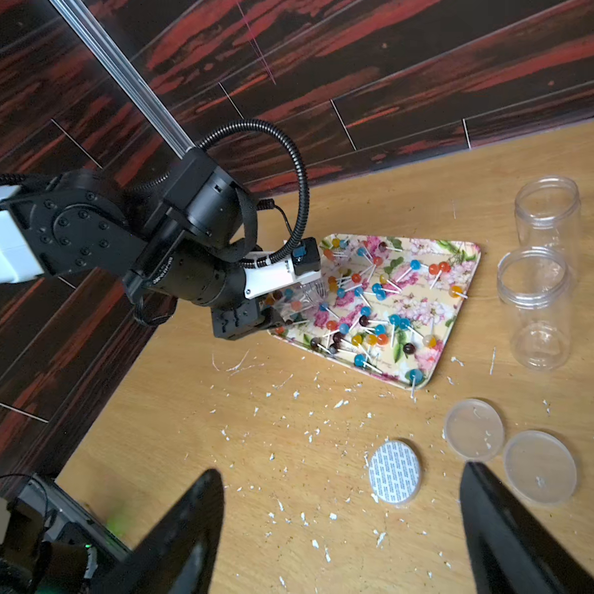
What is the projected distance from the fingertips to the flowery tray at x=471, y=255 along the approach direction? Use a full sentence. Answer: Measured along the approach axis, the fingertips are short of the flowery tray by 14.4 in.
How should I move, left or right, to get my gripper in line with the flowery tray? Use a full sentence. Answer: Relative to the gripper, the flowery tray is on the right.
